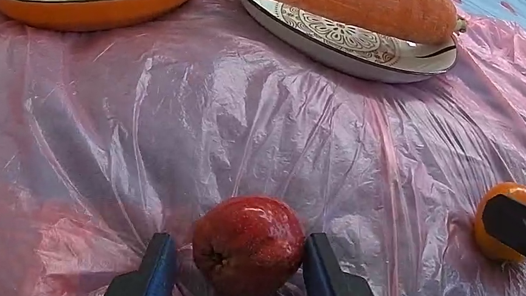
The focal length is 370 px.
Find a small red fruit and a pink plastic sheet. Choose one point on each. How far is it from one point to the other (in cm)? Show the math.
Small red fruit: pixel (249, 243), depth ≈ 10.4 cm
Pink plastic sheet: pixel (2, 166), depth ≈ 11.5 cm
Difference in the image plane ≈ 9.0 cm
Depth difference = 11.5 − 10.4 = 1.1 cm
Total distance = √(difference in the image plane² + depth difference²) = √(9.0² + 1.1²) = 9.1 cm
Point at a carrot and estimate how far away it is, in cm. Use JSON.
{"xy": [405, 10], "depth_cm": 23.7}
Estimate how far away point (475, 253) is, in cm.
13.9
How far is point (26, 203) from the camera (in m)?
0.11
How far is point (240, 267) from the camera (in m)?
0.10
